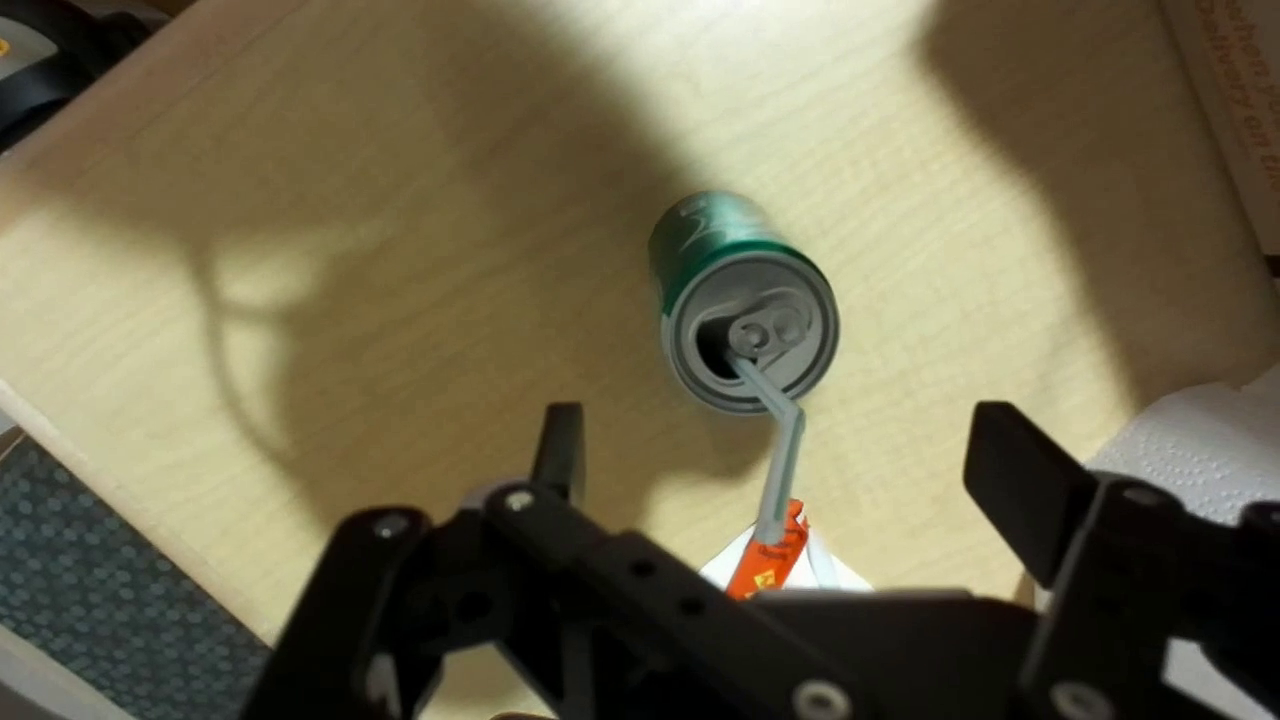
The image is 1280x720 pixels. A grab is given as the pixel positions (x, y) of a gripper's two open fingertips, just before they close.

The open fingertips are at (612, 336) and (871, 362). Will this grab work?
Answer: Yes

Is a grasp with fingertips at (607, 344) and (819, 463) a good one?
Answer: Yes

